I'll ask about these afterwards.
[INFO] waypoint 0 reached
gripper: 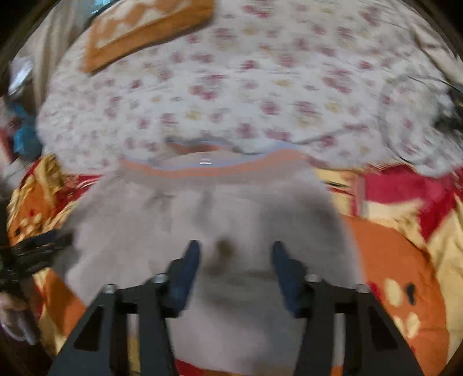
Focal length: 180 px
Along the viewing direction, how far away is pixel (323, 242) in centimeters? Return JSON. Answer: {"value_cm": 15.7}
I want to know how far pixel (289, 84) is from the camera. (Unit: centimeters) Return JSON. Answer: {"value_cm": 26.1}
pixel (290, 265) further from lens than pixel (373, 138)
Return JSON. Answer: {"value": false}
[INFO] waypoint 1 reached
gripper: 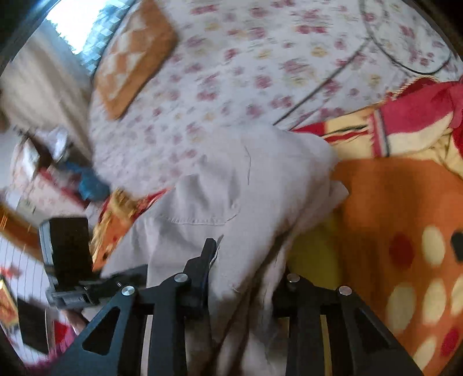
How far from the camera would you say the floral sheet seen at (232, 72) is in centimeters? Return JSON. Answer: {"value_cm": 28.3}
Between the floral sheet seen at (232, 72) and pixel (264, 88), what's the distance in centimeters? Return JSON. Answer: {"value_cm": 7.8}
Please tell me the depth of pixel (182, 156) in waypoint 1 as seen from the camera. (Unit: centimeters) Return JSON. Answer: {"value_cm": 43.3}
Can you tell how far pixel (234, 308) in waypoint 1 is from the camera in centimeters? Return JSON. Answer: {"value_cm": 8.1}
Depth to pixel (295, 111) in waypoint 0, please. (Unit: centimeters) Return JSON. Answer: {"value_cm": 26.8}
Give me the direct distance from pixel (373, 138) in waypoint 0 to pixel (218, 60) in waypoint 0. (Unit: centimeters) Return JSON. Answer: {"value_cm": 33.6}
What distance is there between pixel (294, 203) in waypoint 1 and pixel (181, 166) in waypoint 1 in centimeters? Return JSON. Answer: {"value_cm": 40.0}
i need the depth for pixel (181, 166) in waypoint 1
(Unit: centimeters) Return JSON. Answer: {"value_cm": 45.7}
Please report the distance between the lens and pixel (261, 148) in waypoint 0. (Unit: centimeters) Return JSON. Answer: {"value_cm": 29.9}
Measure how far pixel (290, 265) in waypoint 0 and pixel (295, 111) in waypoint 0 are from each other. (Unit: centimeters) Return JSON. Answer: {"value_cm": 26.8}
